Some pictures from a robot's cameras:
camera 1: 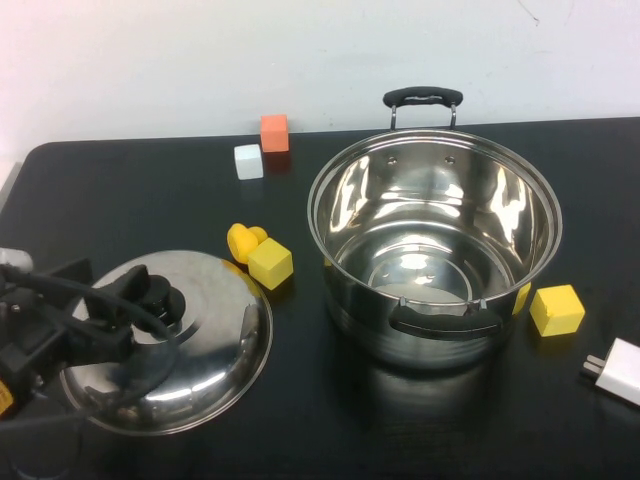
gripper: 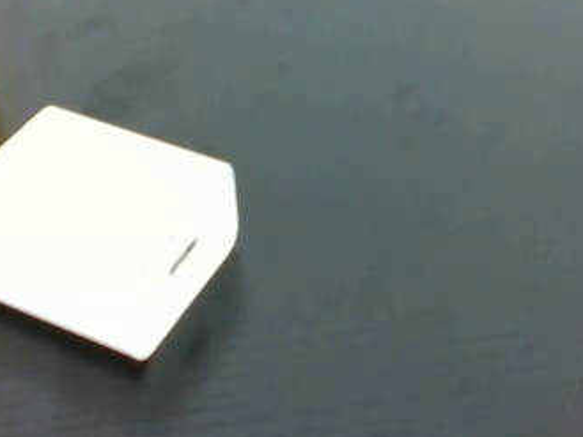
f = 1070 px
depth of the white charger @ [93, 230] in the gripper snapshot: 8.7in.
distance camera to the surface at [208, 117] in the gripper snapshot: 11.2in.
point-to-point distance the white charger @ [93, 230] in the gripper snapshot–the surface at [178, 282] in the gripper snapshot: 0.8in.
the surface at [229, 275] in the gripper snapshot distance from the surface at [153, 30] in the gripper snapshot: 3.9in.
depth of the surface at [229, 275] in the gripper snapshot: 9.6in.
